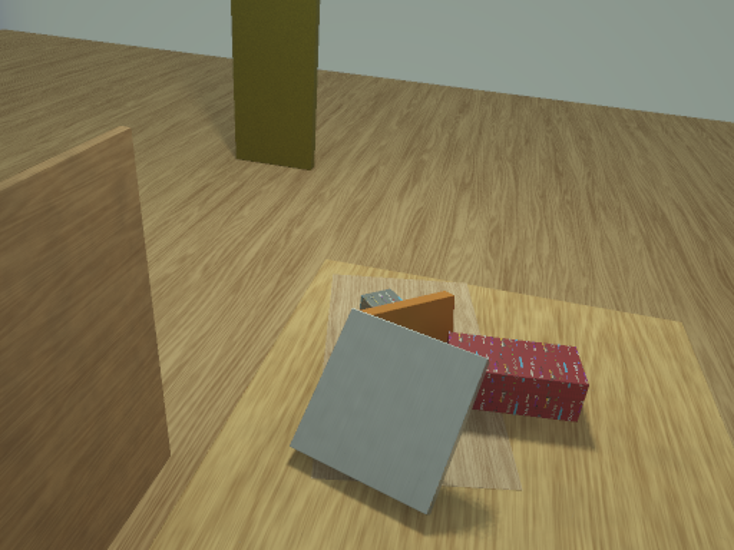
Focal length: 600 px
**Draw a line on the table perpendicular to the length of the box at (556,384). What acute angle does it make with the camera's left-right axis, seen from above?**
87 deg

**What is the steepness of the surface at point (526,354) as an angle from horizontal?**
0 deg

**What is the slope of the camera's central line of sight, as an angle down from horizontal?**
30 deg

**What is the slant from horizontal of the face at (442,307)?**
76 deg

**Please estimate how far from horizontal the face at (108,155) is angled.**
90 deg

